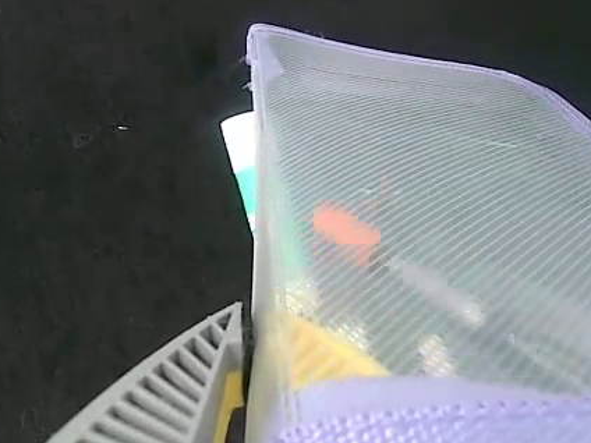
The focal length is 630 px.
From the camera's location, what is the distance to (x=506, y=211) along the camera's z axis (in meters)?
0.21

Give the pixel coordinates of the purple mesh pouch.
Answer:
(476, 250)

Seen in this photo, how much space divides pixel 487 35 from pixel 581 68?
4.4cm

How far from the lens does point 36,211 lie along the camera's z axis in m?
0.26

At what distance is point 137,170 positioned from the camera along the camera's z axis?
0.26m

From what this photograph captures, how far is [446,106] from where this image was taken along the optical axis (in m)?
0.25

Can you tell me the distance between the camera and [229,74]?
0.865ft

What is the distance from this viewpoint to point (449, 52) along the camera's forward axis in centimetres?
26.9

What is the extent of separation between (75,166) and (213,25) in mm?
80

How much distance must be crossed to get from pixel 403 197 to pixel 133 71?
0.13 m

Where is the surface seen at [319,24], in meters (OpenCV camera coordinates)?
(0.010, -0.083, 0.266)

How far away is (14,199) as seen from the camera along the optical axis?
10.16 inches

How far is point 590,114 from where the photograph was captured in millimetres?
272

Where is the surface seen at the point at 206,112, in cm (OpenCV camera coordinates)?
(-3.7, -4.5, 26.3)

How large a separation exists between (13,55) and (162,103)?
6.1 cm
